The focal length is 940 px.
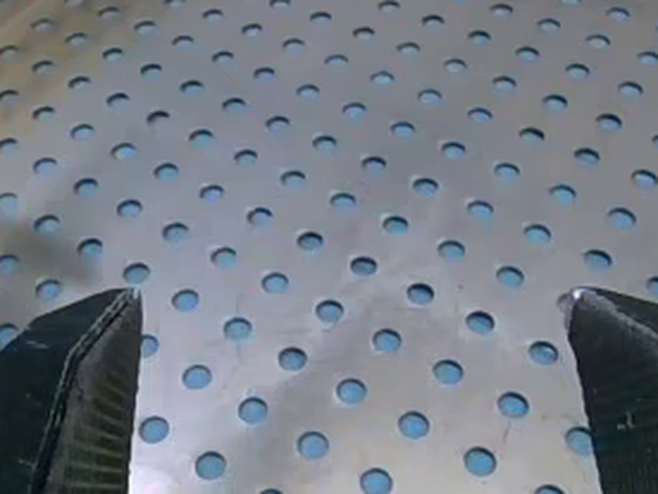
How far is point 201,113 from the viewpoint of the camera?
0.264 m

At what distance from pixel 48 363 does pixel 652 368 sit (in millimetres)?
54

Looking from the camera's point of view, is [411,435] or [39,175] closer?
[411,435]

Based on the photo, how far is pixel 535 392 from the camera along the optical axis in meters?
0.207

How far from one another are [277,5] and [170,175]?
7.7cm

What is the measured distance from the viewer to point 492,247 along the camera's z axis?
0.232 metres

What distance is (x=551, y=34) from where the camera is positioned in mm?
282

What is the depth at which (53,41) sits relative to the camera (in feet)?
0.932

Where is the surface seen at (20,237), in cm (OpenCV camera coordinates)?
(-7.9, -0.2, 23.6)

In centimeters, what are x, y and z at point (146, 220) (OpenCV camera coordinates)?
(-4.7, -0.7, 23.9)

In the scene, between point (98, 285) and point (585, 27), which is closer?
point (98, 285)

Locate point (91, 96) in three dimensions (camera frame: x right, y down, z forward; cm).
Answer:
(-6.9, -4.4, 26.9)

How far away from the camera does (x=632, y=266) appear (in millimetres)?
228

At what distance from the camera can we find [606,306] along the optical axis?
10.0 centimetres

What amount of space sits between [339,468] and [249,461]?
19mm

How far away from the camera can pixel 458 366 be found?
212mm

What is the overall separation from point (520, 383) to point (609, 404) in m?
0.112

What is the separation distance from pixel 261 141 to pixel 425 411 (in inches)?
3.56

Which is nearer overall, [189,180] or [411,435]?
[411,435]

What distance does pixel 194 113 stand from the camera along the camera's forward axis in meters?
0.264
